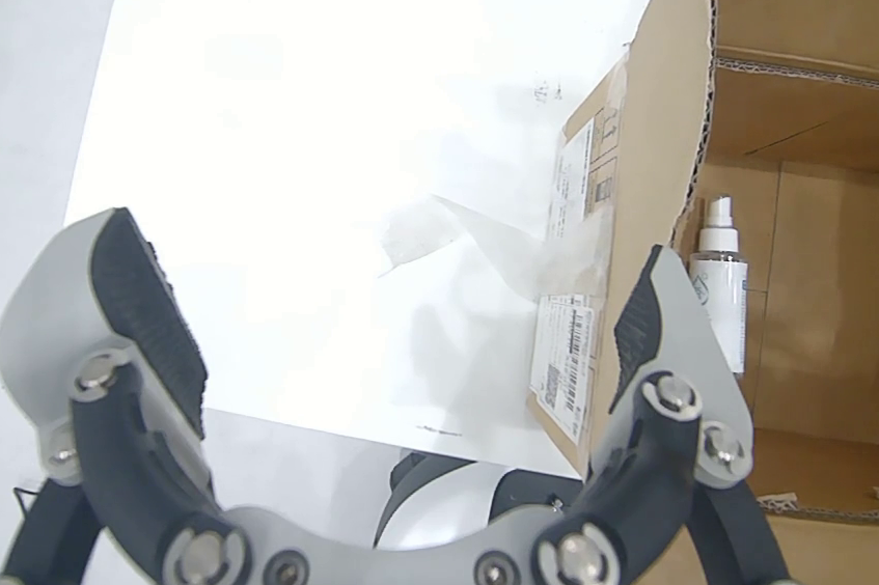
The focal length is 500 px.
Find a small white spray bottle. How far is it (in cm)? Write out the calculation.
Position in the image: (721, 277)
Endpoints: (705, 212), (743, 371)
Apparent size = sqrt((743 - 705)^2 + (371 - 212)^2) = 163 px
Real size ≈ 12.2 cm
Distance from the camera = focal length * real size / apparent size = 500 * 12.2 / 163 = 37.4 cm
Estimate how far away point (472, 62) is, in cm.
42.9
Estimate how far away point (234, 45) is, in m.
0.443
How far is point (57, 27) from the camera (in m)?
1.126
